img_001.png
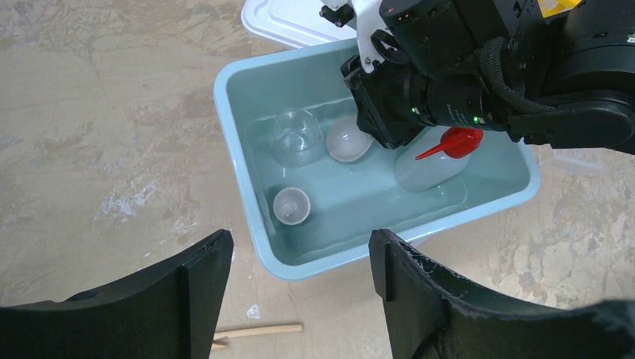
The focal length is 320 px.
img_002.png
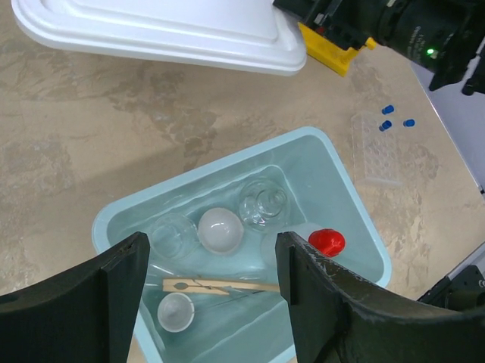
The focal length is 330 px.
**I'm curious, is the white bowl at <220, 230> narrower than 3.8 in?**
yes

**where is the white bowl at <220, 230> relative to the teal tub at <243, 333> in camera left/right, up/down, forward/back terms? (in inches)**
left 1.2 in / up 4.9 in / forward 1.6 in

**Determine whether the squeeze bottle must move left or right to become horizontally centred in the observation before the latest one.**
left

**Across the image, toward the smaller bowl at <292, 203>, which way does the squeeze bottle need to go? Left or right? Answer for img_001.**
left

